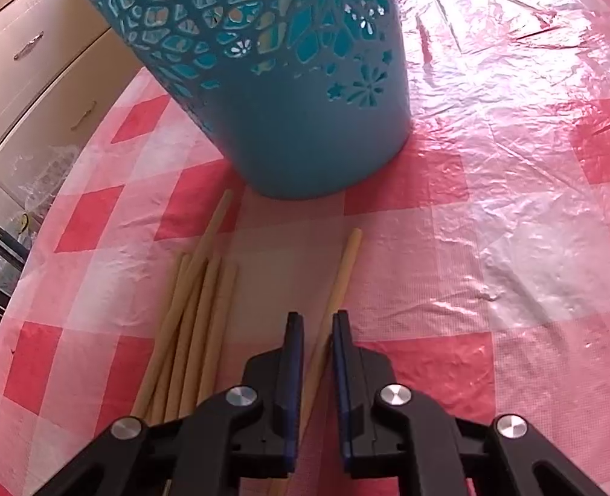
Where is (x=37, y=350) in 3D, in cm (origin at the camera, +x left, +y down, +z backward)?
(16.7, 6.5, -18.1)

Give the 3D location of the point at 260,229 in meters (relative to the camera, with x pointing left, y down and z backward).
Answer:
(0.021, -0.009, -0.172)

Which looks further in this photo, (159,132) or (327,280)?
(159,132)

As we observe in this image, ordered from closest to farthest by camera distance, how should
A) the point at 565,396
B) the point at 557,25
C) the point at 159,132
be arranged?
the point at 565,396 < the point at 557,25 < the point at 159,132

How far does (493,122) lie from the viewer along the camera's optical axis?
15.6 centimetres

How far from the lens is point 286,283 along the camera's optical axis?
0.149 meters

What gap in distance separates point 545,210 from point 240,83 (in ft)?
0.405

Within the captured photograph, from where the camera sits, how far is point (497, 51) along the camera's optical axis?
0.185 metres

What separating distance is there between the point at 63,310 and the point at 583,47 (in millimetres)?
366

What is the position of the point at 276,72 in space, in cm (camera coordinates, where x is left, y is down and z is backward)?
(1.0, -5.8, -11.3)

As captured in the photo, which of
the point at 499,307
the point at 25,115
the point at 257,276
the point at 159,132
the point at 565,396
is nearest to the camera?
the point at 565,396

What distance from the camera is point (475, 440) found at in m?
0.069

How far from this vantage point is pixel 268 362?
9.8 cm

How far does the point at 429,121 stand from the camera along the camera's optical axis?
17.2 cm

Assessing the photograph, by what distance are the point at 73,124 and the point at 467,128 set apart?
1.252 metres

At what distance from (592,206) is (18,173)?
3.746 feet

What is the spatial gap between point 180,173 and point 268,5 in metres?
0.148

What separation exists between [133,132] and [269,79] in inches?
8.67

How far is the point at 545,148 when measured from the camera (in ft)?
0.449

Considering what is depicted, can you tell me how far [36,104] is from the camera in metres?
0.871

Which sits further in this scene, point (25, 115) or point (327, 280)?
point (25, 115)

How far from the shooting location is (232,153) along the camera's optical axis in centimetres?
15.9

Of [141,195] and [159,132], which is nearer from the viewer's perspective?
[141,195]
